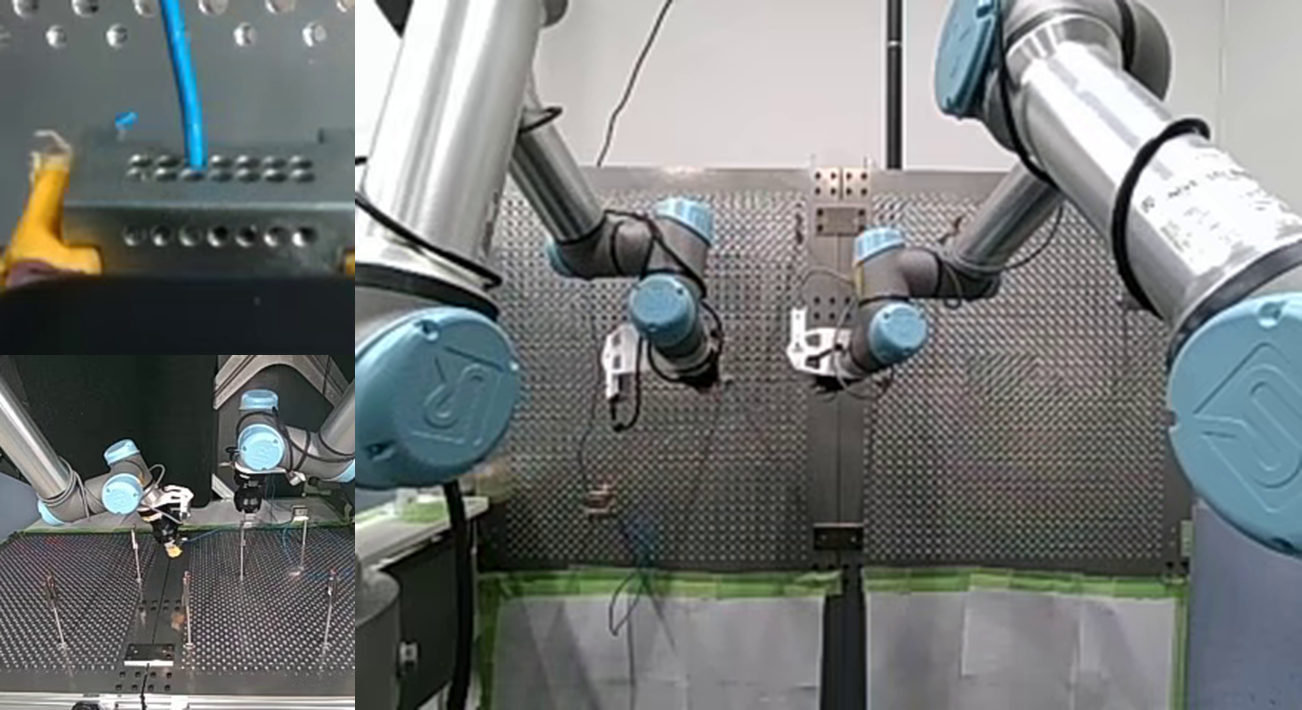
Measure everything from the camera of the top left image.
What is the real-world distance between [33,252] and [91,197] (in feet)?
0.035

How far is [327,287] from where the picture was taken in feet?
0.292

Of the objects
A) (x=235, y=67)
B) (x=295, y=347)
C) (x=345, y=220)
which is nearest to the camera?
(x=295, y=347)

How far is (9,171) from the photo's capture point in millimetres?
285

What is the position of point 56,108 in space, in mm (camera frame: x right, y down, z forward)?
(-38, -22, 276)

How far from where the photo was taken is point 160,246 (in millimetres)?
121

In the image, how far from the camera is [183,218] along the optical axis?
11.9 centimetres

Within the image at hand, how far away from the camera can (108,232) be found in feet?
0.396

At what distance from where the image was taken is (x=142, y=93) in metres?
0.267

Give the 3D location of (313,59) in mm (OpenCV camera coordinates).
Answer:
(41, -36, 259)

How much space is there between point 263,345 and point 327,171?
4.7 cm

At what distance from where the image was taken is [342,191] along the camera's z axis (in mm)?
119

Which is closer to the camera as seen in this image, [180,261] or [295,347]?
[295,347]

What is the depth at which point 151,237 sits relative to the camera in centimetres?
12.1

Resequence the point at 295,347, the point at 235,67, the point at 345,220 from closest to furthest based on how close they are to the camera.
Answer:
1. the point at 295,347
2. the point at 345,220
3. the point at 235,67

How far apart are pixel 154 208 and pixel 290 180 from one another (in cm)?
2.0

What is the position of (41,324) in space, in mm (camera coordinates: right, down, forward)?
(-13, 14, 86)

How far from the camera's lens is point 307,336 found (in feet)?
0.272

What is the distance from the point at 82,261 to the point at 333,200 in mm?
35

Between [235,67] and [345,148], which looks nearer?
[345,148]

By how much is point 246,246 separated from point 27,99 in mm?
172
